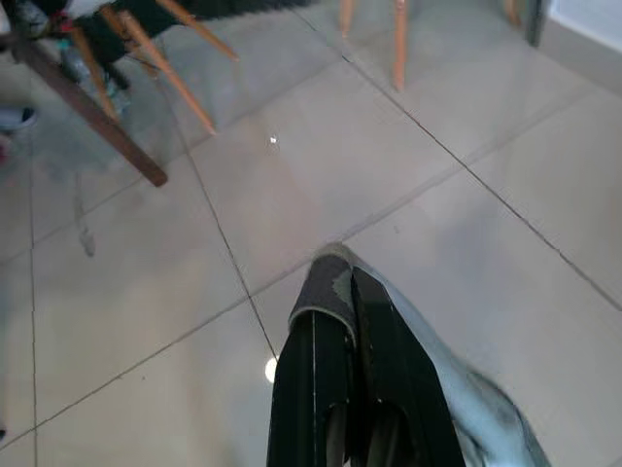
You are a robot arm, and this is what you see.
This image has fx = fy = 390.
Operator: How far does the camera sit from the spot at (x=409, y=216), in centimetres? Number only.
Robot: 90.9
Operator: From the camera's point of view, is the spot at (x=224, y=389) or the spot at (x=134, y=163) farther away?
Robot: spot at (x=134, y=163)
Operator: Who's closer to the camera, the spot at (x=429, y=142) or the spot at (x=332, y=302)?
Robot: spot at (x=332, y=302)
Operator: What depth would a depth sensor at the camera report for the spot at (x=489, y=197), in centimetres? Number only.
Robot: 88.5
